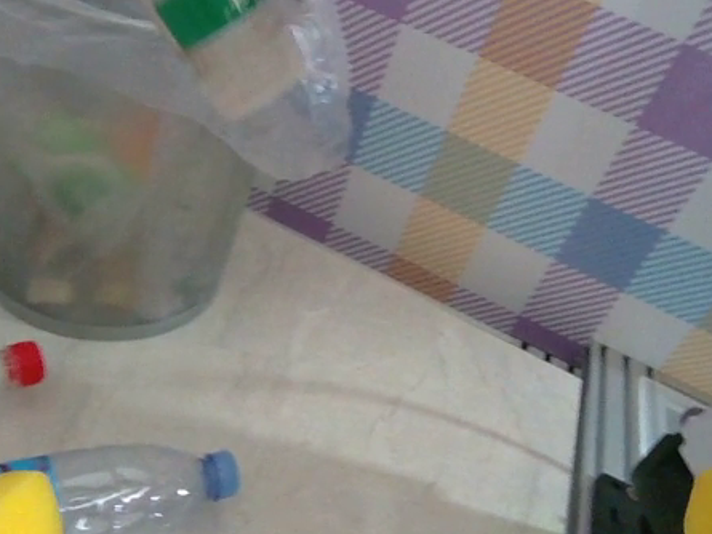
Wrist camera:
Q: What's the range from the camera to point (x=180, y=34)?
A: It's 21.4 cm away.
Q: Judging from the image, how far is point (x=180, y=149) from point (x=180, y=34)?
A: Close to 23.0 cm.
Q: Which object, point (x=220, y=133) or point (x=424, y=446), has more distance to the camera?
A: That would be point (x=424, y=446).
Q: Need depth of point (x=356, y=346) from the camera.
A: Maybe 62.1 cm.
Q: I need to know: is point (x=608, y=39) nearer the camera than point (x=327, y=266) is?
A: yes
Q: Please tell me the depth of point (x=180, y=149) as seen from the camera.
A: Close to 43.6 cm.
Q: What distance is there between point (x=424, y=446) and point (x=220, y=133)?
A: Looks like 31.3 cm.
